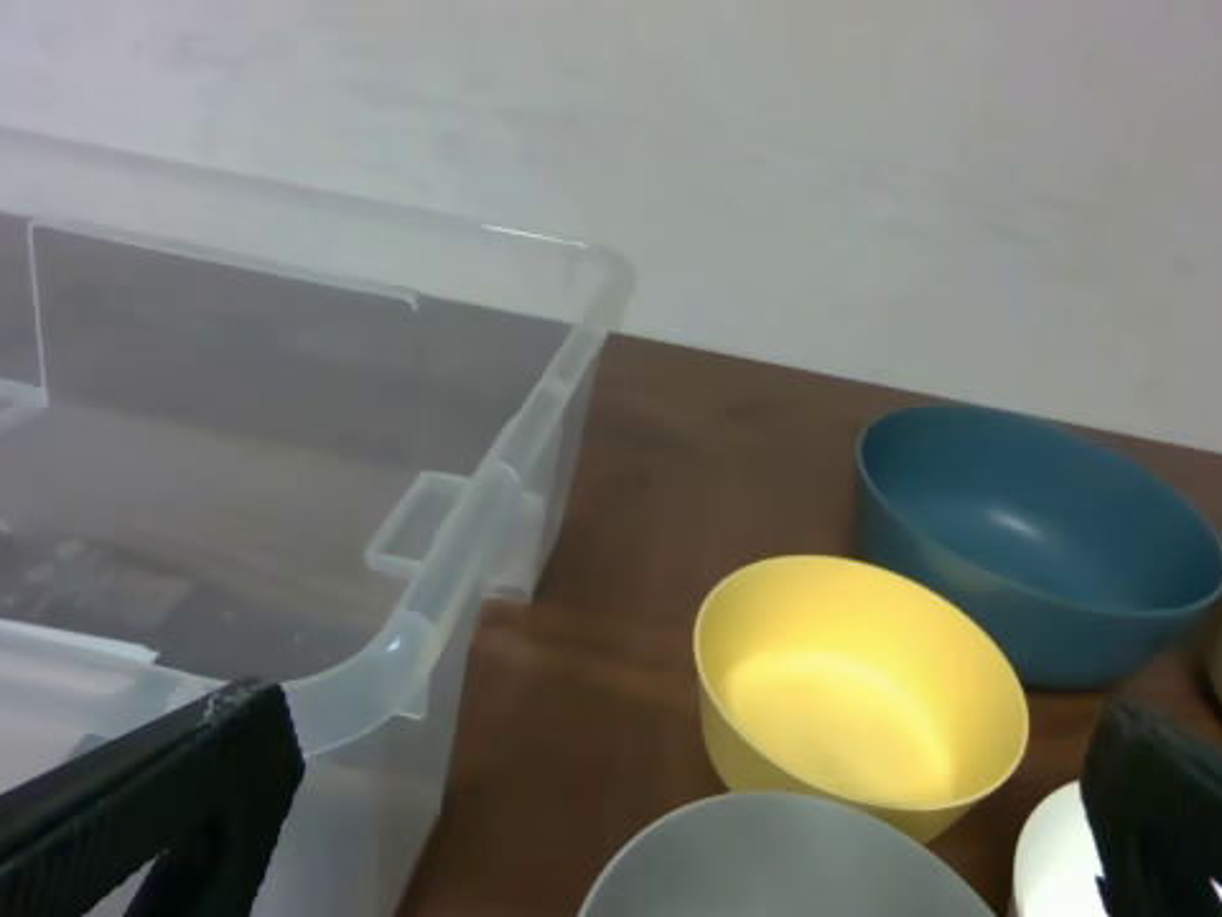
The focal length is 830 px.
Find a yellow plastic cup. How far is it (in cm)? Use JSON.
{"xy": [864, 696], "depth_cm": 33.9}
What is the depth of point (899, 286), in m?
0.57
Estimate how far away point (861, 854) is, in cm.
23.5
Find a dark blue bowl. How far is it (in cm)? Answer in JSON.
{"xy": [1017, 518], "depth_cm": 44.9}
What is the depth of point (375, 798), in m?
0.20
